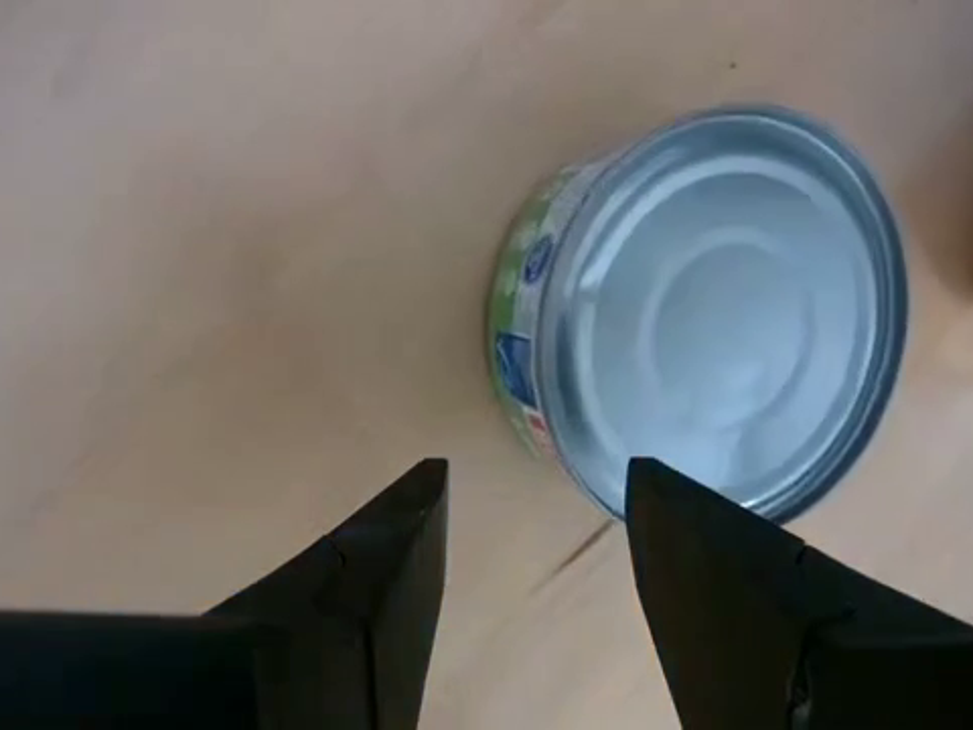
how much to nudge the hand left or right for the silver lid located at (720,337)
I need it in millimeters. Right: 38 millimeters
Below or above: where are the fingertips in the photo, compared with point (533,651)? Above
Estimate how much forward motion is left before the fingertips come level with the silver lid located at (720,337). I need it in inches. 0.7 inches
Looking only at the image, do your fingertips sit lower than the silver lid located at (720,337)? Yes
